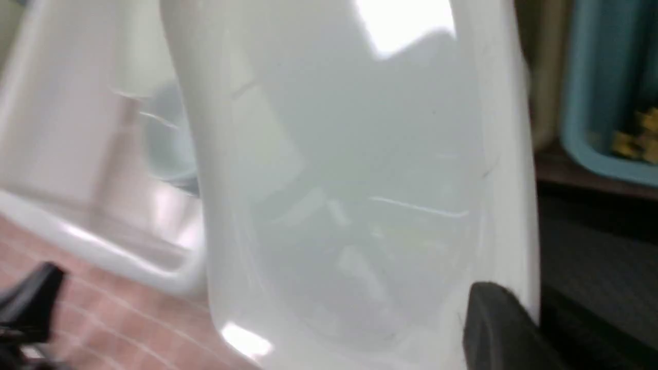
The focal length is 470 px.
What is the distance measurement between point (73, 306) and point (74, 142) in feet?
0.775

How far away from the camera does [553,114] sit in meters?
0.377

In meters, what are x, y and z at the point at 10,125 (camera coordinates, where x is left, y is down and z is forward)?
(0.430, -0.089, 0.611)

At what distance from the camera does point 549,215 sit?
41.6cm

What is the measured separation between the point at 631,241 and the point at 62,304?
67.7 centimetres

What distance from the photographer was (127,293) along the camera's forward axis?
59.7cm

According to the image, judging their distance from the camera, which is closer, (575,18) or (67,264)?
(575,18)

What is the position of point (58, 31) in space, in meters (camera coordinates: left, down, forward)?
(0.385, -0.223, 0.643)

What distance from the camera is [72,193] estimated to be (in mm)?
685

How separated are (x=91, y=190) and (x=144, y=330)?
0.239m

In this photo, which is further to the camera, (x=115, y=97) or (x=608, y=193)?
(x=115, y=97)

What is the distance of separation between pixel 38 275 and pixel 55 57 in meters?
0.318

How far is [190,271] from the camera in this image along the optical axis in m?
0.415

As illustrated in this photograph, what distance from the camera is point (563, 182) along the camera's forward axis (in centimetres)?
41.7

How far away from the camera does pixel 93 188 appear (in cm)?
68.3

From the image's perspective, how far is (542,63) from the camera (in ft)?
1.262

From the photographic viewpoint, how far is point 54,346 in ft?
2.053

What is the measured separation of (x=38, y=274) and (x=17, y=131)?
23.1cm

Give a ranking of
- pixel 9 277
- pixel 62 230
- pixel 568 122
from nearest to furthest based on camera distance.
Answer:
pixel 568 122 < pixel 62 230 < pixel 9 277

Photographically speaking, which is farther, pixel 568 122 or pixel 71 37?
pixel 71 37

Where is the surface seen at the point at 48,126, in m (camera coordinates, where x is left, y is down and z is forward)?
(0.405, -0.093, 0.653)

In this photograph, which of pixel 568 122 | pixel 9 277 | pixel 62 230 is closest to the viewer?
pixel 568 122

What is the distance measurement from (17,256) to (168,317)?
1.075ft
